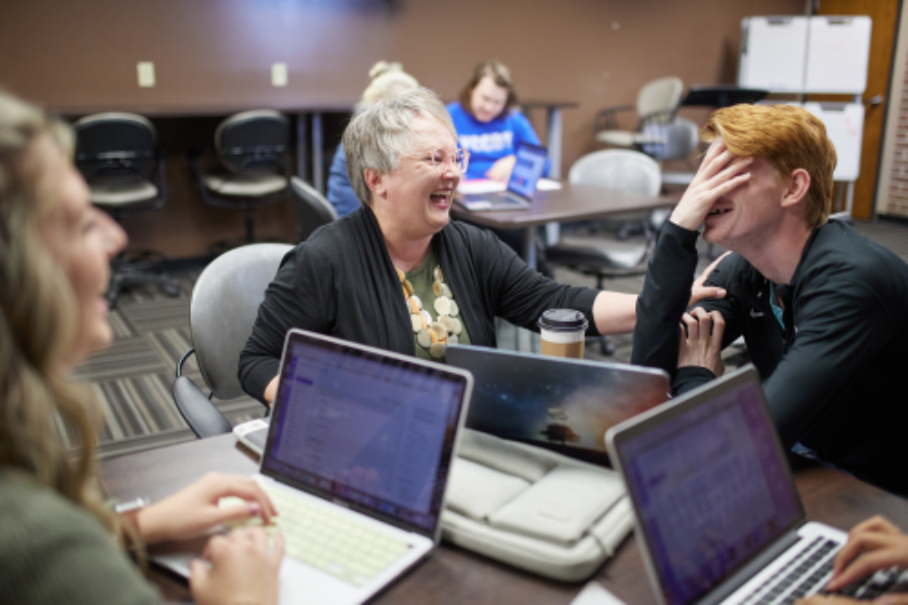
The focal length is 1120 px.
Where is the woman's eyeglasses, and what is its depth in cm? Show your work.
Position in the image: (447, 158)
Edge pixels: (414, 157), (469, 160)
Size in the image = sqrt((469 - 414)^2 + (160 - 157)^2) = 55 px
Physical size: about 9.7 cm
Depth = focal length * physical size / size in the image = 1120 * 9.7 / 55 = 197.5 cm
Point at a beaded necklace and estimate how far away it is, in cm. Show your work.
Position in the image: (424, 317)
Edge pixels: (396, 267), (444, 355)
Size in the image = sqrt((444 - 396)^2 + (355 - 267)^2) = 100 px
Physical size: about 17.2 cm
Depth = focal length * physical size / size in the image = 1120 * 17.2 / 100 = 192.6 cm
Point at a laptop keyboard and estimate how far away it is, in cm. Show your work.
Position in the image: (333, 540)
Edge pixels: (264, 487), (389, 565)
Size in the image = sqrt((389 - 264)^2 + (565 - 487)^2) = 147 px
Physical size: about 18.8 cm
Depth = focal length * physical size / size in the image = 1120 * 18.8 / 147 = 143.2 cm
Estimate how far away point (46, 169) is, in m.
1.200
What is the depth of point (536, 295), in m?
2.084
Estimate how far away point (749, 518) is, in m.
1.383
